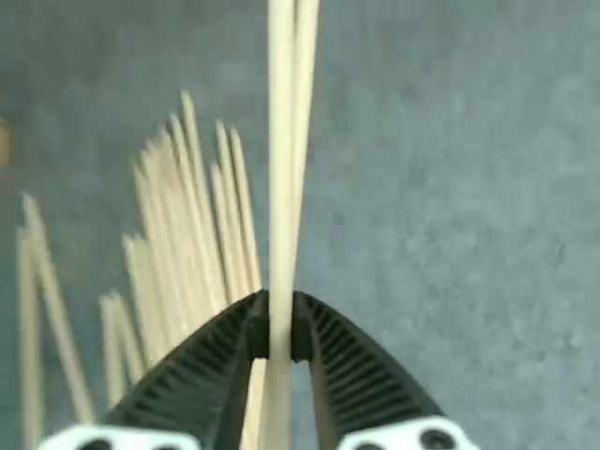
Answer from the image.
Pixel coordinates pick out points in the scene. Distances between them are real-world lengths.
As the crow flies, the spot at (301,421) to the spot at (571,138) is twenty-four centimetres.
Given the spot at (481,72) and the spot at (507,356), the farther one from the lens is the spot at (481,72).
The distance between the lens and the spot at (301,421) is twenty-three centimetres.
